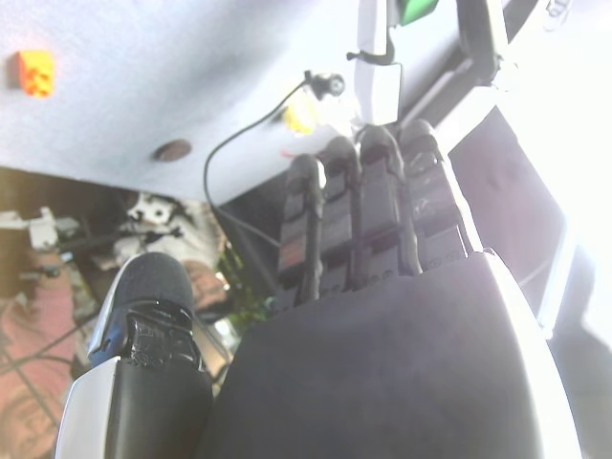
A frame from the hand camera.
[request] Given 40 cm, is the spot at column 565, row 265 nearer the camera than that?
[reply] No
